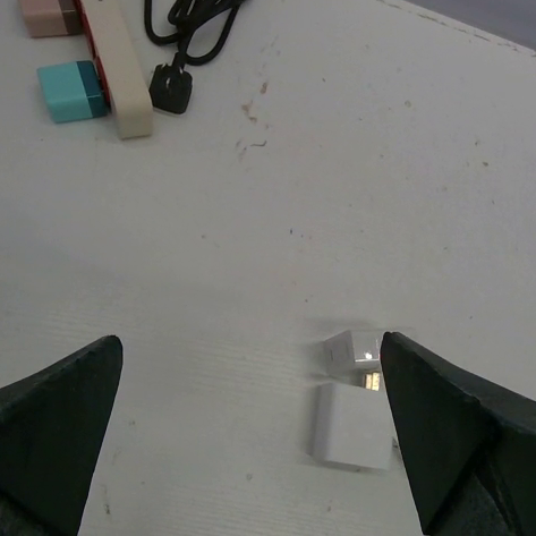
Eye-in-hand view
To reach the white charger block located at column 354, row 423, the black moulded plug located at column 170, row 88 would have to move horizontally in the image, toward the right.
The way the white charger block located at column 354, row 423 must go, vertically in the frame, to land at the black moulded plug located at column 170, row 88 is up.
